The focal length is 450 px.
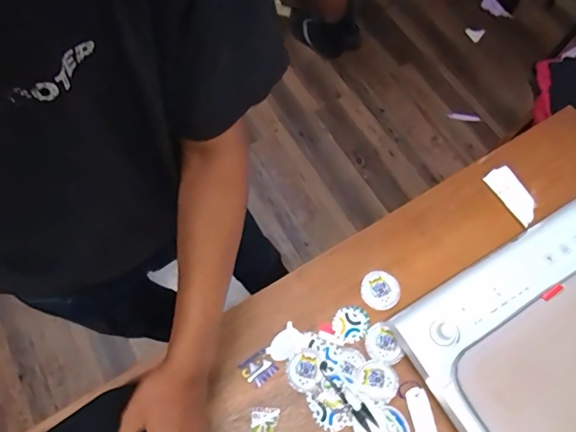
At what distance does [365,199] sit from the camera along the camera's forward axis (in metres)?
1.672

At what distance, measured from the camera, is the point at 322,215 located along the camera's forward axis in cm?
164.3

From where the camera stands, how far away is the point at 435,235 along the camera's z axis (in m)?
0.785

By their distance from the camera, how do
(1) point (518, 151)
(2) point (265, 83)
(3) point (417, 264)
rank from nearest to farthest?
(2) point (265, 83) → (3) point (417, 264) → (1) point (518, 151)

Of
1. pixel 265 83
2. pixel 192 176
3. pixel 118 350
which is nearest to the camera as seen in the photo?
pixel 265 83

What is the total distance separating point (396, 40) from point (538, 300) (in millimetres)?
1637

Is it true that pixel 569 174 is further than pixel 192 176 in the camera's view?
Yes

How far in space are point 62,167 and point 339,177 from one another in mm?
1437

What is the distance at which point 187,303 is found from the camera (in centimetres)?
48.3

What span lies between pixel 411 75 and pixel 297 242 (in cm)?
89.1

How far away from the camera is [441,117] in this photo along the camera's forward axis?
1.823 m

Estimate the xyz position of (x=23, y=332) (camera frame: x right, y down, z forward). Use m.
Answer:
(-0.858, 0.377, 1.478)

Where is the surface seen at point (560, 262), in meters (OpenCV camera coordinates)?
(0.416, 0.071, 0.682)

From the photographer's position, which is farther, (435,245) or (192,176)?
(435,245)

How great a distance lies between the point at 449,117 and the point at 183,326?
162.4cm

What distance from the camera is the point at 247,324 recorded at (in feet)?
2.341

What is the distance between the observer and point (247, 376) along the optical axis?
68.3cm

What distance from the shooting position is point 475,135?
177.8cm

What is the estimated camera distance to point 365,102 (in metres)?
1.831

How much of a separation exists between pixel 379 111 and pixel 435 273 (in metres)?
1.184

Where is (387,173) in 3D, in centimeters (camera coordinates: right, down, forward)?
(37.9, -16.4, 172.0)

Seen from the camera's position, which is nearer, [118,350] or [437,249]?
[437,249]

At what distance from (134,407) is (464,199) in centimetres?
62.3
